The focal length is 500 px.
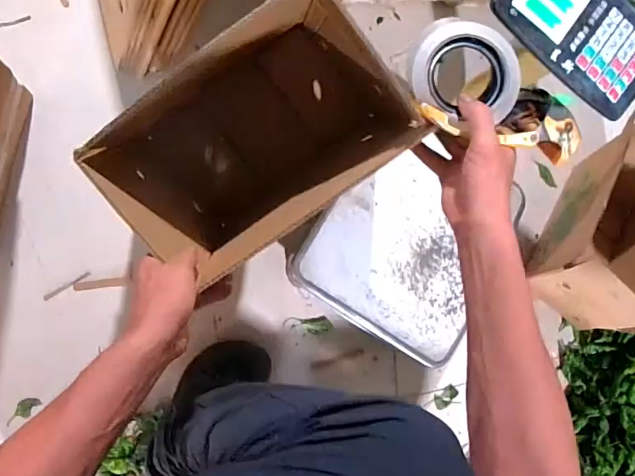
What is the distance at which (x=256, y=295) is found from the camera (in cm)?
75.9

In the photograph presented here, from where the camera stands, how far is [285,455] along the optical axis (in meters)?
0.33

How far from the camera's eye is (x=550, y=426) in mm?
340

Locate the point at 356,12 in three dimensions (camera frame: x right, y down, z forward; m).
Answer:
(0.078, -0.392, 0.807)

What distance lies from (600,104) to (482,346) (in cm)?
41.4

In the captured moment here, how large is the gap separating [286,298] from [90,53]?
507 mm

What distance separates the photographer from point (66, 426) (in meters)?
0.34

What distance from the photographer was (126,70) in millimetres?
703

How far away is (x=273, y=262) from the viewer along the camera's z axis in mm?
780

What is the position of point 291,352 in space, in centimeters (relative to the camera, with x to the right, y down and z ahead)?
(-3.9, 17.8, 76.4)

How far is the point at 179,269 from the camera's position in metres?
0.45

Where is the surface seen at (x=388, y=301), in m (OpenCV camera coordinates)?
(0.104, 0.091, 0.714)

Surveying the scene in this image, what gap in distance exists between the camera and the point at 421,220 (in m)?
0.73

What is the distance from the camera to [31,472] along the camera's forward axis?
0.31m

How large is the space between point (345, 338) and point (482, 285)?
16.27 inches
